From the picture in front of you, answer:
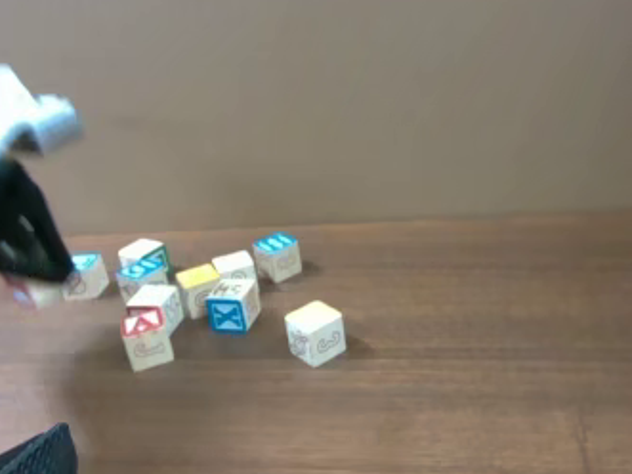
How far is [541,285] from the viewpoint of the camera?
1.554 ft

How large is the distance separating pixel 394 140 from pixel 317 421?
311mm

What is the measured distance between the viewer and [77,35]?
1.990 feet

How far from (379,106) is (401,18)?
3.24 inches

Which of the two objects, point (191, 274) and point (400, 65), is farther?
point (400, 65)

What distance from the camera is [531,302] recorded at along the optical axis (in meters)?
0.456

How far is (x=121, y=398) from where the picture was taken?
0.421m

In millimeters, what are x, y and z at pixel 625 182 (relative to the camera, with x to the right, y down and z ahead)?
(299, -53, 572)

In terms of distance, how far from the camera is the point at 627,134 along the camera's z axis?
55.1 cm

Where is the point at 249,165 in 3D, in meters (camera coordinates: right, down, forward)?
(-0.065, -0.072, 0.636)

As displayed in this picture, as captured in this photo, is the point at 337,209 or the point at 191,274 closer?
the point at 191,274

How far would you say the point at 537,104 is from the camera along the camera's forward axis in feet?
1.818

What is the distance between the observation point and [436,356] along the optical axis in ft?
1.350

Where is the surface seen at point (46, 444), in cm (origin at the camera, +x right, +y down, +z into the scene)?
(-3.8, 3.0, 9.2)

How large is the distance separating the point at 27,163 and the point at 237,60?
26.3 centimetres

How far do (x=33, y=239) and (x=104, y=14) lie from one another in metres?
0.260

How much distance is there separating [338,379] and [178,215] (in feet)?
1.109

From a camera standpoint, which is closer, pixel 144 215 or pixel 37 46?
pixel 37 46

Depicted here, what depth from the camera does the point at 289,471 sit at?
0.339 metres

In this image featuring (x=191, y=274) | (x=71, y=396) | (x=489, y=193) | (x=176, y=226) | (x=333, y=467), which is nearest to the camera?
(x=333, y=467)

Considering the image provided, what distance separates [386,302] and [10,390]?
0.274 meters

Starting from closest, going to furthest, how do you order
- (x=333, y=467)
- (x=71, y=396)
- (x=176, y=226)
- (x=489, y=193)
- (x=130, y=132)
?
1. (x=333, y=467)
2. (x=71, y=396)
3. (x=489, y=193)
4. (x=130, y=132)
5. (x=176, y=226)

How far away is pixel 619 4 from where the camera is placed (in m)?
0.503
